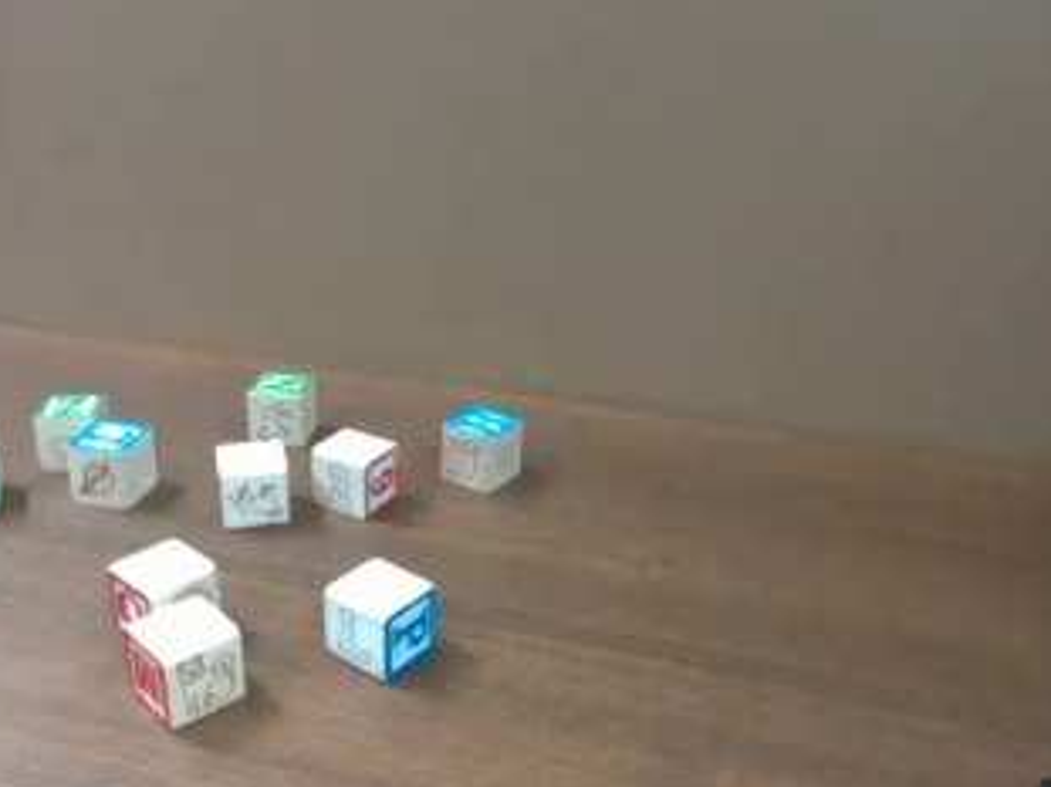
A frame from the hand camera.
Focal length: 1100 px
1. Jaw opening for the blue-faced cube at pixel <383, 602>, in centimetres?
Around 4.5 cm, I'd say.
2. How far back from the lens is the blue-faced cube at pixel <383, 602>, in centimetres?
Estimated at 39.7 cm.
